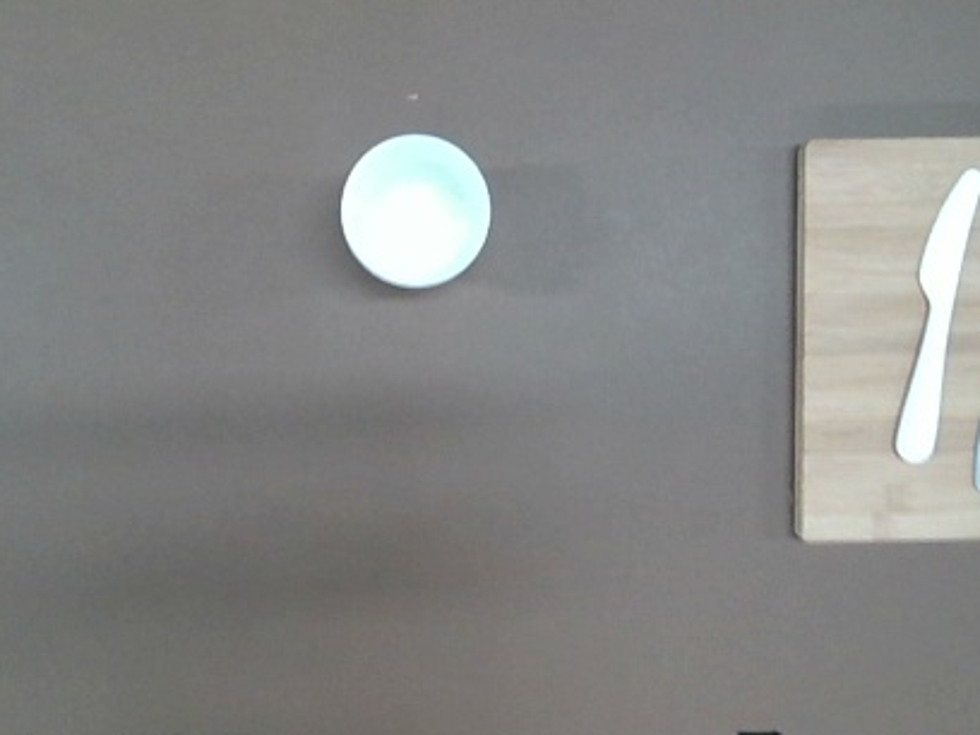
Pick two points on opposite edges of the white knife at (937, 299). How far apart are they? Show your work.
Actual size ≈ 16.8 cm
Edges: (908, 462), (959, 178)
Size in the image = √((959 - 908)² + (462 - 178)²) = 289 px
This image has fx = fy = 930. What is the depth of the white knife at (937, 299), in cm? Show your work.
Distance = focal length · actual size / size in the image = 930 · 16.8 / 289 = 54.1 cm
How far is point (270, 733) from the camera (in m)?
0.582
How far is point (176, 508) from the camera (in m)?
0.569
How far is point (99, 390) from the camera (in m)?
0.562
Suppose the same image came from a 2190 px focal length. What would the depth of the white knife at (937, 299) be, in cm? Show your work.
Distance = focal length · actual size / size in the image = 2190 · 16.8 / 289 = 127.3 cm
